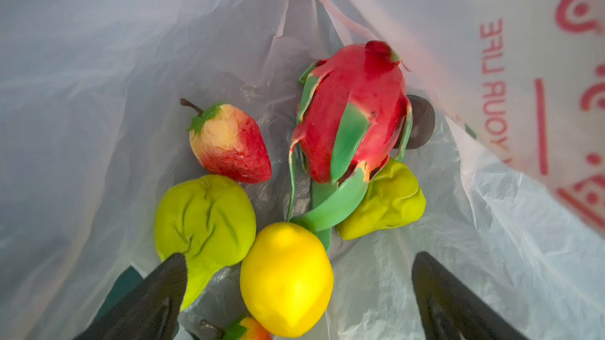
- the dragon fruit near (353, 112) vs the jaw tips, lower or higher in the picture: higher
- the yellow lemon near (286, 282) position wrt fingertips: left 0.9 cm, then down 7.3 cm, then forward 4.5 cm
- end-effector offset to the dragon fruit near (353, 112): right 4.0 cm, then up 2.4 cm, then forward 10.1 cm
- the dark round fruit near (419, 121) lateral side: right
